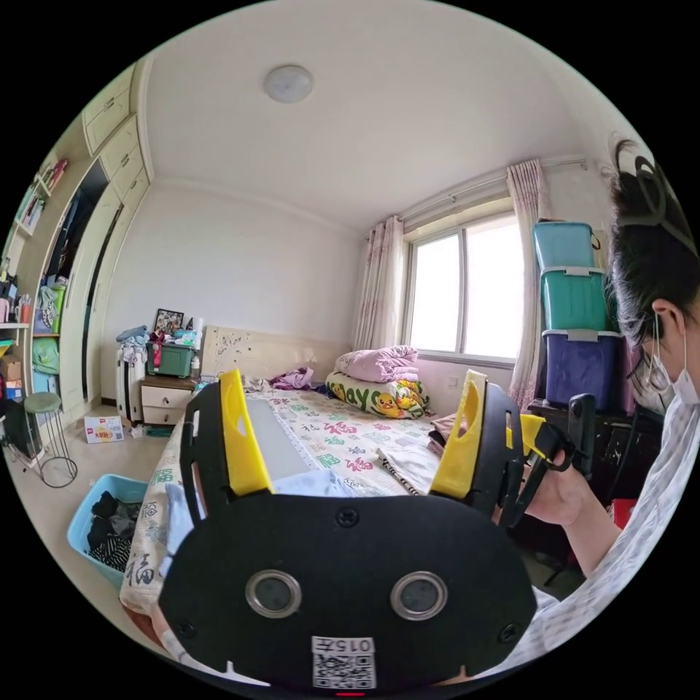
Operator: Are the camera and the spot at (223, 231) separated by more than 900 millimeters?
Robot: Yes.
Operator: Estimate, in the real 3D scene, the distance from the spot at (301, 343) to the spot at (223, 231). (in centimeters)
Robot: 192.1 centimeters.
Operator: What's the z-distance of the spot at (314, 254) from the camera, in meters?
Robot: 2.824 meters.
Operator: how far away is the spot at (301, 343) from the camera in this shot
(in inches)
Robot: 109.4 inches.
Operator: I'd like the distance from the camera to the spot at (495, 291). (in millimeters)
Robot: 1682 millimeters.
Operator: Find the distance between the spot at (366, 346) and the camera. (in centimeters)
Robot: 274.3 centimeters.
